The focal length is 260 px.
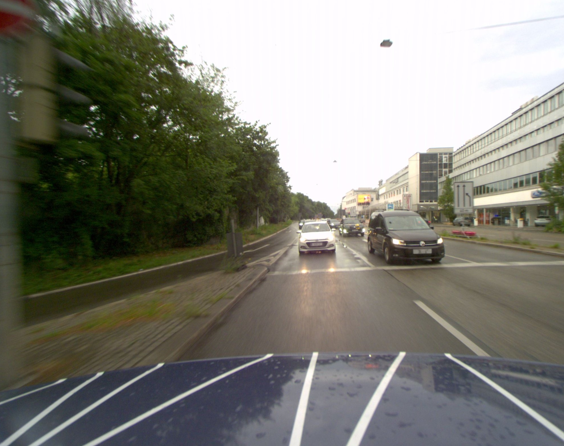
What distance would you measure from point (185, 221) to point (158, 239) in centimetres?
207

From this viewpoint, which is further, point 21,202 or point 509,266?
point 21,202

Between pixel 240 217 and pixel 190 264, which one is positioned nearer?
pixel 190 264

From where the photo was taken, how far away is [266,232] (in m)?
31.2

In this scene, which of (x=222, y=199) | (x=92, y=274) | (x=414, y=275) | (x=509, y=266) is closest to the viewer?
(x=414, y=275)

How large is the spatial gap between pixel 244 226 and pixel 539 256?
28.9m

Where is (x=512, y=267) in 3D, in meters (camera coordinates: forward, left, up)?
(6.96, -7.04, -1.34)

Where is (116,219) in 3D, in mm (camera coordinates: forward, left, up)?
(11529, 6598, 137)

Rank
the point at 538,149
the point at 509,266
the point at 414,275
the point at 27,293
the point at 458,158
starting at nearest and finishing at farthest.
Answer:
1. the point at 414,275
2. the point at 509,266
3. the point at 27,293
4. the point at 538,149
5. the point at 458,158

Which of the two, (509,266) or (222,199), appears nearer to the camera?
(509,266)

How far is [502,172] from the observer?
35.9 metres

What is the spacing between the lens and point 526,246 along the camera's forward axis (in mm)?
9878

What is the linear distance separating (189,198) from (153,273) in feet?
22.2

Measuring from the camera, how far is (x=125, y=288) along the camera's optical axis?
8642 mm

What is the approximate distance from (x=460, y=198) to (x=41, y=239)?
1978 centimetres

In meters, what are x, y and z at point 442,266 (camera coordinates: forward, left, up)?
(7.56, -5.13, -1.38)

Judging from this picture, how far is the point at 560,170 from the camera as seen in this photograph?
2064 cm

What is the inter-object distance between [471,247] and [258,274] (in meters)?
10.5

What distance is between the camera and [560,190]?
2138 cm

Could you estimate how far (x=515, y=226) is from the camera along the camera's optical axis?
32.7 meters

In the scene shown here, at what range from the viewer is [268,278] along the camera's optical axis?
779cm

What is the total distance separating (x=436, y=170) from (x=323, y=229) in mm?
65266

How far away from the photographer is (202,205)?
17.4 meters
